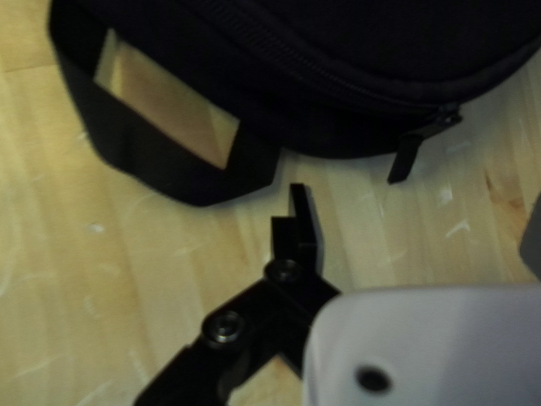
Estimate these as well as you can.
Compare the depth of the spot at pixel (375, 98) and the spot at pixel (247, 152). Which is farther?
the spot at pixel (247, 152)

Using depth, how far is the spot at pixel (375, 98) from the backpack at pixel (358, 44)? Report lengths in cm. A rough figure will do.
2 cm

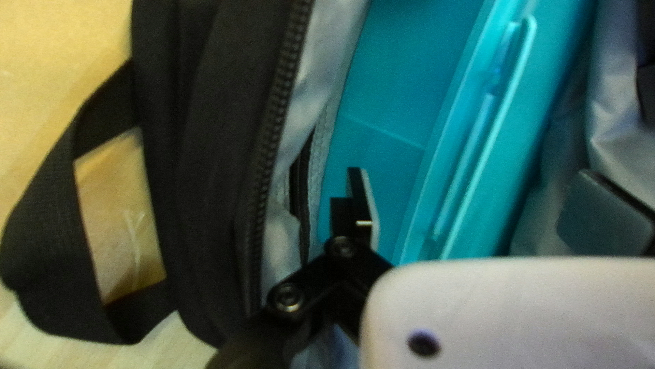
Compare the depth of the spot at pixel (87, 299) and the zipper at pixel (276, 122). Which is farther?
the spot at pixel (87, 299)

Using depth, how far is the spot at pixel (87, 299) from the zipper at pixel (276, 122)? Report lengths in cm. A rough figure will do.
10 cm

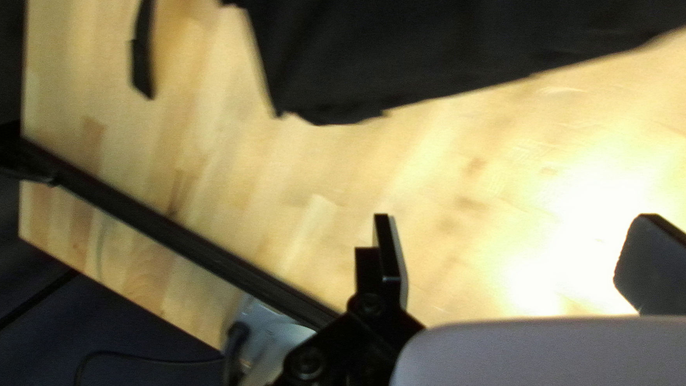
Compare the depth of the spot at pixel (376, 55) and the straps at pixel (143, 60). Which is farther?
the straps at pixel (143, 60)

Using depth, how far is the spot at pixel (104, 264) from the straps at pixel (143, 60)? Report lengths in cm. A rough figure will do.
29 cm

